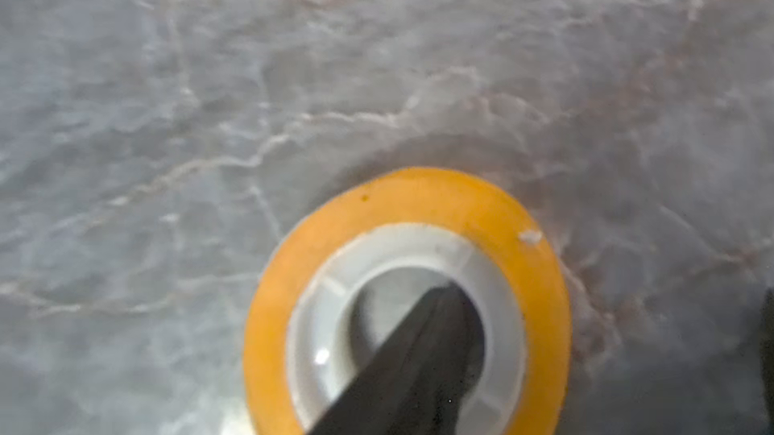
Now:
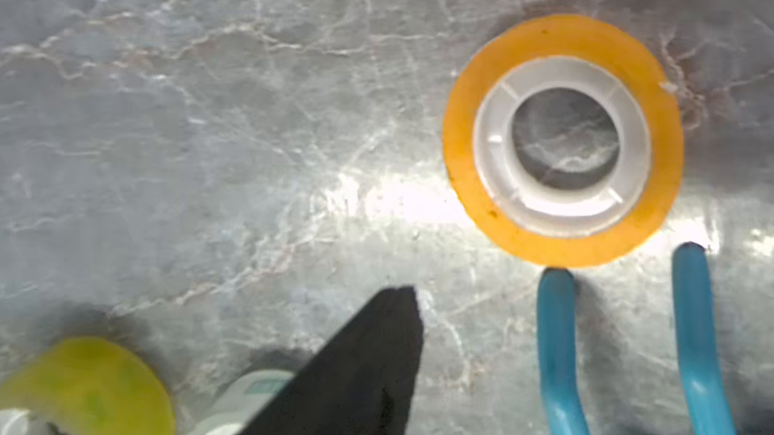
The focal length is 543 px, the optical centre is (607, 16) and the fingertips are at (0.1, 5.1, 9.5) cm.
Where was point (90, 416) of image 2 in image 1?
out of view
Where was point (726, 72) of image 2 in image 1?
[637, 280]
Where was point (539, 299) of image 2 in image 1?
out of view
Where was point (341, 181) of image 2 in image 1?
out of view
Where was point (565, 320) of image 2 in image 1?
out of view
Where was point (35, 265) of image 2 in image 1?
out of view
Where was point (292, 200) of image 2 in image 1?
out of view
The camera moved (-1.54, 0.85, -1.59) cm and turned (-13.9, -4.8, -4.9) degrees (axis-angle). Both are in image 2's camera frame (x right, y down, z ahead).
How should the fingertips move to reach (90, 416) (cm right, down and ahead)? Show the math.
In image 1: out of view, so can't triangulate
Depth ≈ 13.5 cm
Right of the camera ≈ -12.9 cm
Down from the camera ≈ 9.3 cm
Offset = (right, down, depth) − fingertips = (-12.9, 9.3, 13.5) − (0.1, 5.1, 9.5) = (-13.0, 4.2, 4.0) cm
Between the fingers? no
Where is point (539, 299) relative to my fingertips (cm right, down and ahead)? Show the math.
In image 1: out of view, so can't triangulate
Depth ≈ 13.1 cm
Right of the camera ≈ -1.7 cm
Down from the camera ≈ 6.4 cm
Offset = (right, down, depth) − fingertips = (-1.7, 6.4, 13.1) − (0.1, 5.1, 9.5) = (-1.8, 1.3, 3.6) cm
Between the fingers? no
